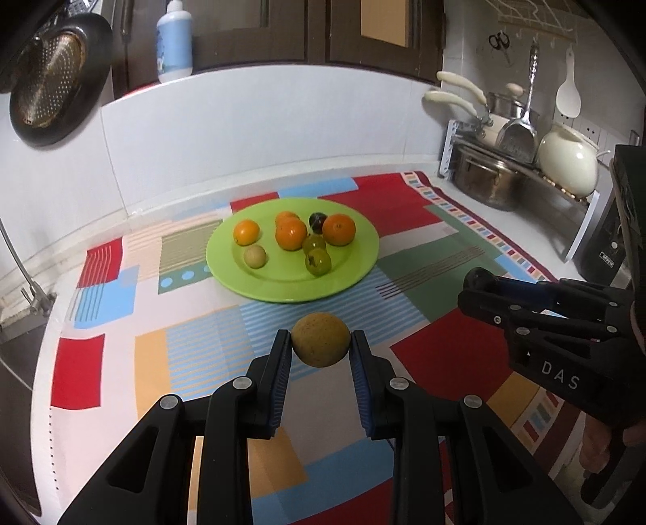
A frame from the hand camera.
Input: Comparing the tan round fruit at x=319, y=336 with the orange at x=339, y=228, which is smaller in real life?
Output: the tan round fruit
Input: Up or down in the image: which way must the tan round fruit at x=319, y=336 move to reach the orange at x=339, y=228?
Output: up
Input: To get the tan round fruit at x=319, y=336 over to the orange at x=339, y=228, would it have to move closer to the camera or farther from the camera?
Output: farther
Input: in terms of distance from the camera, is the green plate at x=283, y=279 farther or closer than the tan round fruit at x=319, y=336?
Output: farther
